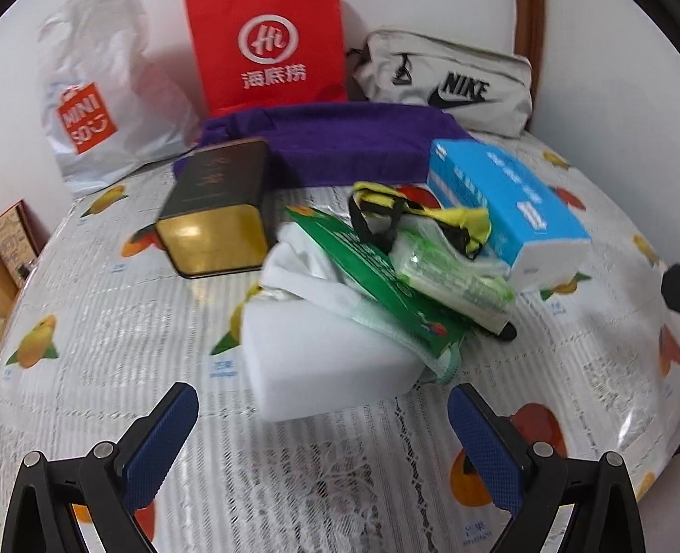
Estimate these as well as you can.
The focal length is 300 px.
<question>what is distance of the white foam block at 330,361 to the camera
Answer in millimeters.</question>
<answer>125 millimeters</answer>
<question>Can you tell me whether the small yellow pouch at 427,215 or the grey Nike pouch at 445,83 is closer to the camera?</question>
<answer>the small yellow pouch</answer>
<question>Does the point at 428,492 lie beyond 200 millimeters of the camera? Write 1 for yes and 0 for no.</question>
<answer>0</answer>
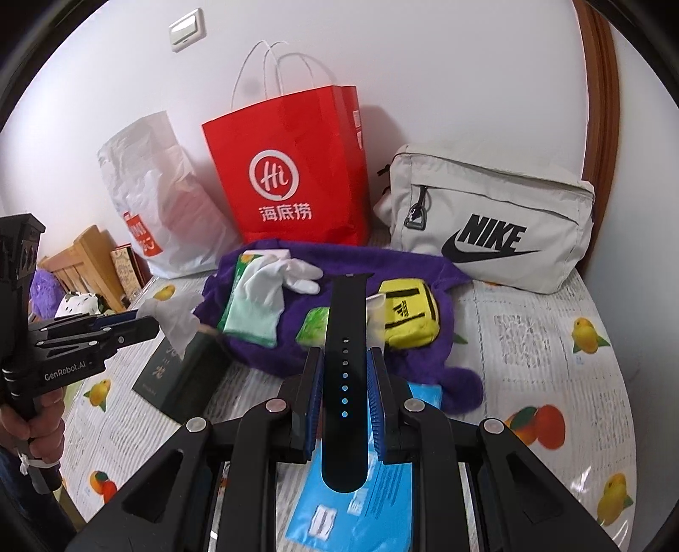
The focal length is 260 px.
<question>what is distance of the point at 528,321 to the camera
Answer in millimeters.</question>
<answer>285 millimeters</answer>
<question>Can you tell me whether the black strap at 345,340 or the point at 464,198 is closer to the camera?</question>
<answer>the black strap at 345,340</answer>
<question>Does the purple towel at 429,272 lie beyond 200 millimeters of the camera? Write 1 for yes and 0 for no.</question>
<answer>1</answer>
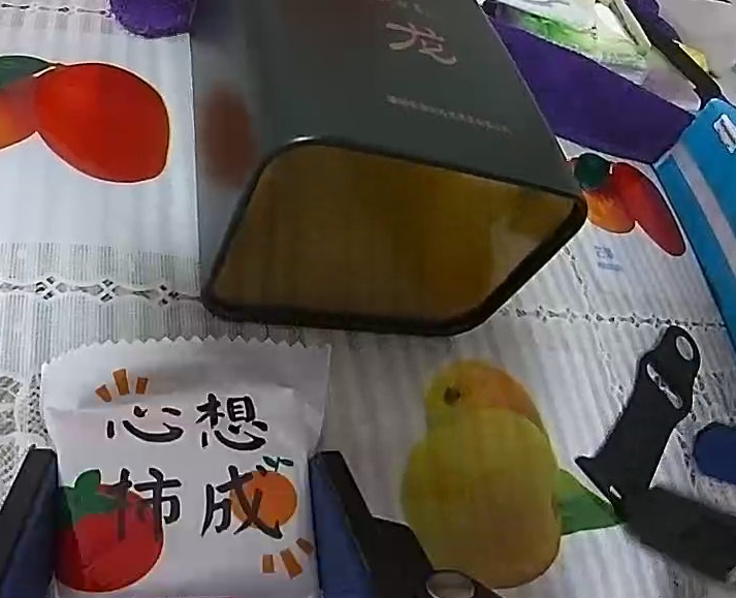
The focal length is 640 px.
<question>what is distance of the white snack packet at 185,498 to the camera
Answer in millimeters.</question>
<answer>104 millimeters</answer>
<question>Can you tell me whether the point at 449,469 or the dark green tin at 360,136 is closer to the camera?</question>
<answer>the dark green tin at 360,136</answer>
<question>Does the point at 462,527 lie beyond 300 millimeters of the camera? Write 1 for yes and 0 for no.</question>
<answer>0</answer>
